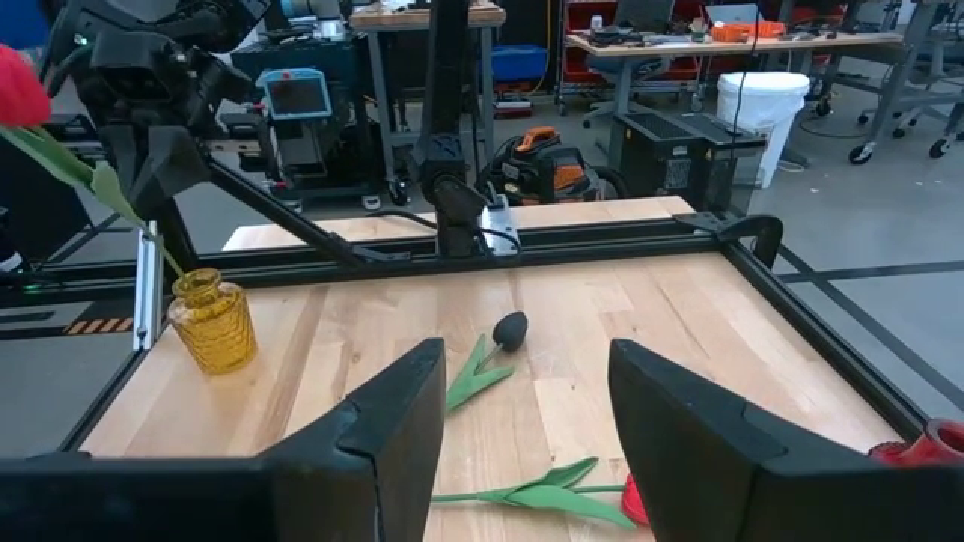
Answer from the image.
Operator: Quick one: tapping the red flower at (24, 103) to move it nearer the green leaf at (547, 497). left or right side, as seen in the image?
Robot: Left
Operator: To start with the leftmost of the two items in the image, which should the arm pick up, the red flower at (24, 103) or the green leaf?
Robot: The red flower
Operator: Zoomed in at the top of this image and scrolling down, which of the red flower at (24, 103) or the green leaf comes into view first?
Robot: The red flower
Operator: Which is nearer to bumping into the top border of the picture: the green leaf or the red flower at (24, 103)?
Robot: The red flower
